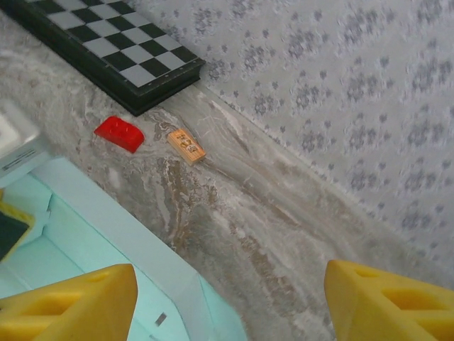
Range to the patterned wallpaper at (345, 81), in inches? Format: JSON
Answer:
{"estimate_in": 16.9}
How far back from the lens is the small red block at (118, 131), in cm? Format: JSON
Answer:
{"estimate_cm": 39.3}
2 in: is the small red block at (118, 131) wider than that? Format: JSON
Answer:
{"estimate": false}
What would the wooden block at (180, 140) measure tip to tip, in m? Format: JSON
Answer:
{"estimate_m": 0.062}
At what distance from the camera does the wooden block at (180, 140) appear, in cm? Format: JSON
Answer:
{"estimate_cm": 43.1}
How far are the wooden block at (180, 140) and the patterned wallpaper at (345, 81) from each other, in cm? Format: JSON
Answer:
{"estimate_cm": 27.4}
